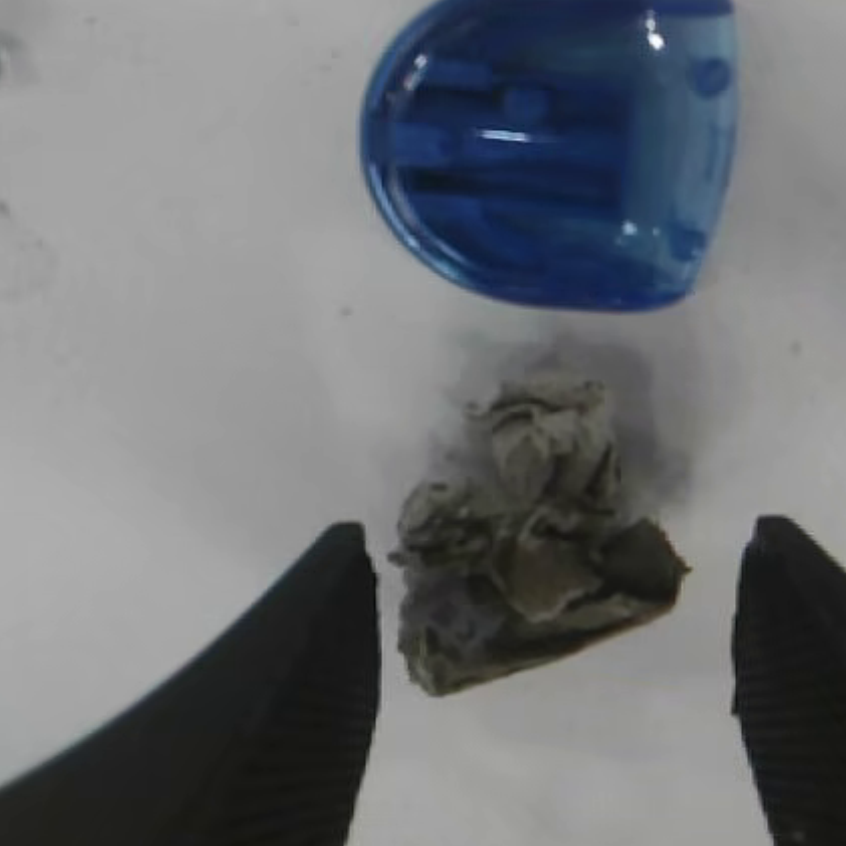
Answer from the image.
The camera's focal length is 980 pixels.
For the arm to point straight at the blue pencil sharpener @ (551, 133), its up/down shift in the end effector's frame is 0.050 m up.
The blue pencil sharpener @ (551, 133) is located 0.050 m from the end effector's fingertips.
